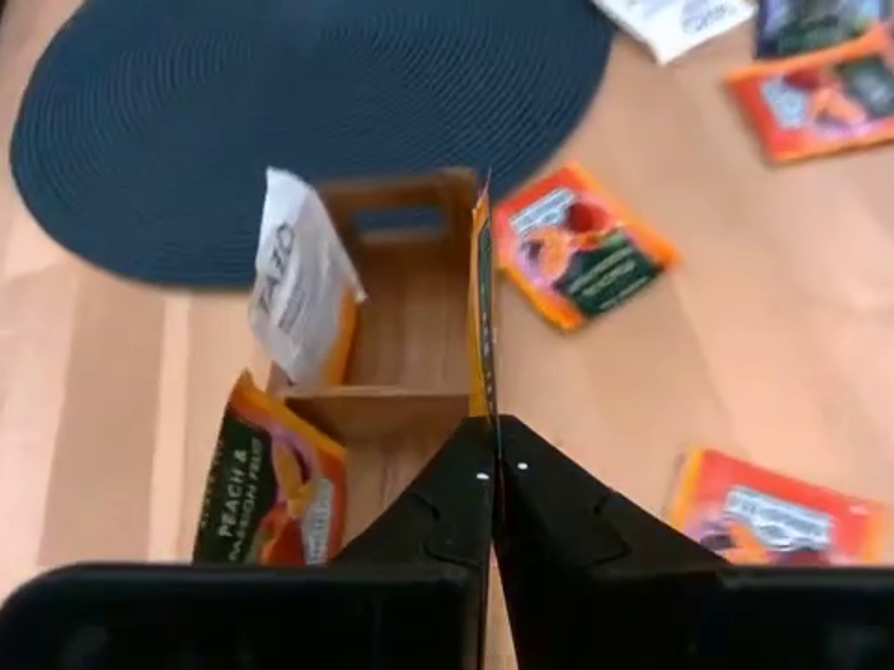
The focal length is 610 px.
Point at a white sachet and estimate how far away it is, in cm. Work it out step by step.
Position in the image: (306, 296)
Edge pixels: (297, 382), (320, 201)
Span in the image = sqrt((320 - 297)**2 + (382 - 201)**2) = 182 px
Physical span ~ 6.9 cm
Depth = focal length * physical span / span in the image = 610 * 6.9 / 182 = 23.1 cm
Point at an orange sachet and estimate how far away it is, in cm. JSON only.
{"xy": [827, 101], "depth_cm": 29.4}
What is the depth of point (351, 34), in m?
0.38
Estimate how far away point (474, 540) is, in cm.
6.2
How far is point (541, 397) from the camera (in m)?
0.25
